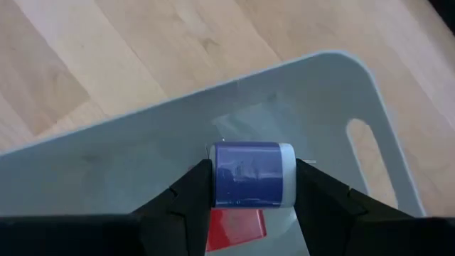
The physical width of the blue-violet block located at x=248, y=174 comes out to 3 cm.
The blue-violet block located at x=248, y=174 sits 9 cm from the camera.
